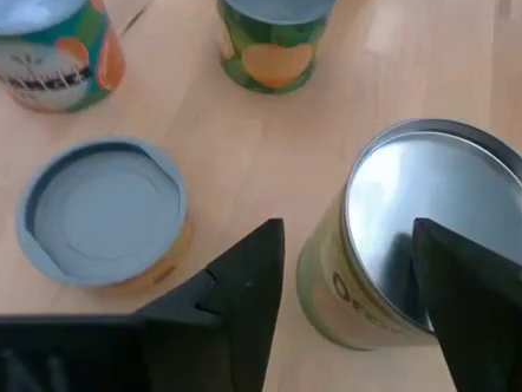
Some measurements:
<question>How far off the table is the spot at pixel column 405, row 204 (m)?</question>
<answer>It's 0.090 metres up.</answer>
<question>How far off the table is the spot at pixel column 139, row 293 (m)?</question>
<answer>It's 0.000 metres up.</answer>
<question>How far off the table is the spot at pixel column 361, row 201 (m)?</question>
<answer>Its height is 0.091 metres.</answer>
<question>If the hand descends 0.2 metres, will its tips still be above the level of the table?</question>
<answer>No</answer>
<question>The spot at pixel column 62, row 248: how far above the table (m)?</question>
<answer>It's 0.027 metres up.</answer>
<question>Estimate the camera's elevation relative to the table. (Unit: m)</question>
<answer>It's 0.191 metres up.</answer>
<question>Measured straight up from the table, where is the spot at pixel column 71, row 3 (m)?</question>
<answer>It's 0.055 metres up.</answer>
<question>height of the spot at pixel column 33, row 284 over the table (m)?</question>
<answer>Its height is 0.000 metres.</answer>
